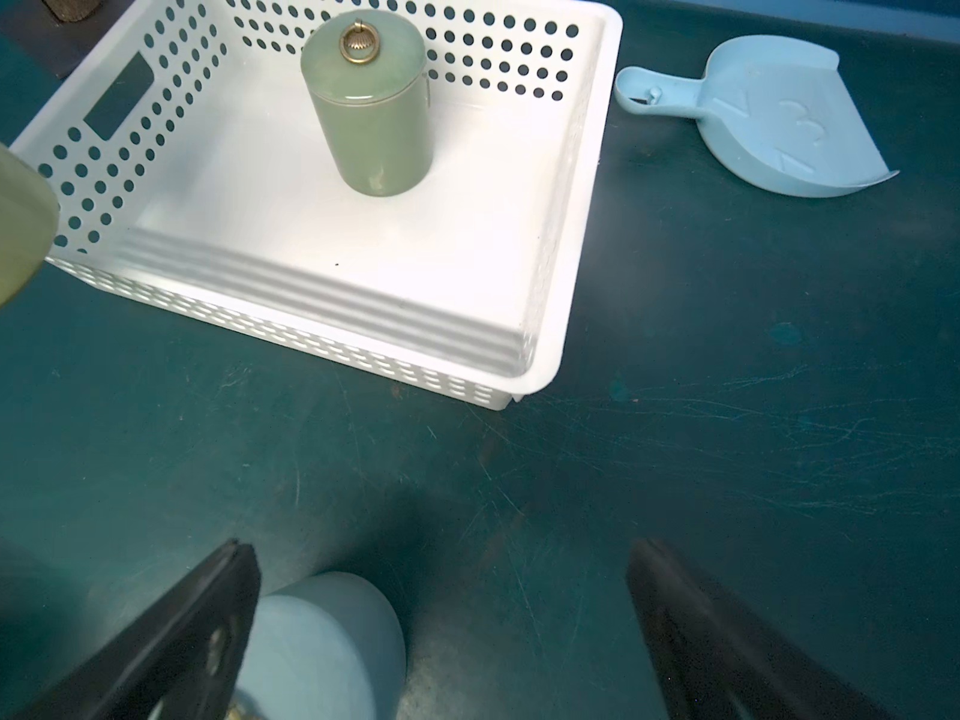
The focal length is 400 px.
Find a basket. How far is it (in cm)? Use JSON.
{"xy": [213, 221], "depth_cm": 32.1}
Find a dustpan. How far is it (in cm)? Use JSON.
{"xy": [769, 106], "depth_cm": 33.3}
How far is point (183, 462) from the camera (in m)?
0.257
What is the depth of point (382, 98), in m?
0.249
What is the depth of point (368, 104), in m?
0.249
